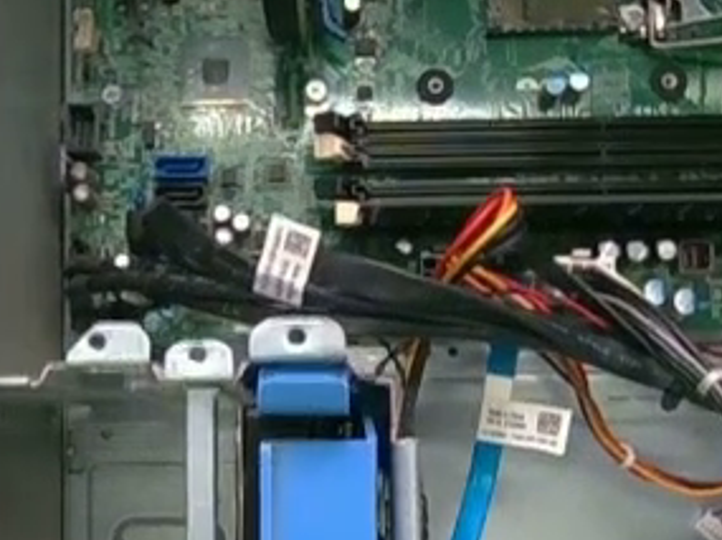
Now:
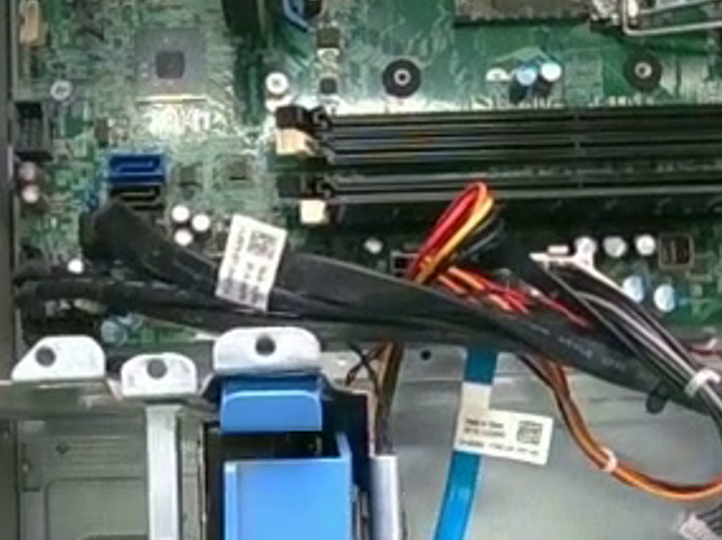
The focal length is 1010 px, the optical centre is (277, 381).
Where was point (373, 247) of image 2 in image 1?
[404, 247]
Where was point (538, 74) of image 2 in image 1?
[567, 84]
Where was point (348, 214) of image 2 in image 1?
[381, 216]
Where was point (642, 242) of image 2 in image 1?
[663, 247]
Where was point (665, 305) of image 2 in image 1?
[684, 308]
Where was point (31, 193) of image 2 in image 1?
[82, 192]
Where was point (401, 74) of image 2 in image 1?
[435, 83]
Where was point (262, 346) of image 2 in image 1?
[294, 336]
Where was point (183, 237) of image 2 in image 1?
[224, 235]
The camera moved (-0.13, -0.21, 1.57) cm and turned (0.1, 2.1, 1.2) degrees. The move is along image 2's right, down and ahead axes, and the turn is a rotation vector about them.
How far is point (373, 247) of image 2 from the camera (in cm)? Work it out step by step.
Same point in image 1: (404, 247)
Lens distortion: small
Without the rotation = (404, 247) rotated by (-0.1, -2.1, -1.2) degrees = (364, 247)
Parallax in x = 364 - 373 = -9 px, too small to triangulate
Depth: about 29.7 cm
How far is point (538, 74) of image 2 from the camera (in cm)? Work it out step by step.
Same point in image 1: (567, 84)
Lens distortion: small
Without the rotation = (567, 84) rotated by (-0.1, -2.1, -1.2) degrees = (521, 83)
Parallax in x = 521 - 538 = -17 px
Pixels from centre = 521 - 277 = 244 px
Depth = (focal length * move right - pixels from centre * move ahead) / parallax = (1010 * (-0.13) - 244 * 1.57) / (-17) = (-131.3 - 383.08) / (-17) = -514.38 / (-17) = 30.3 cm
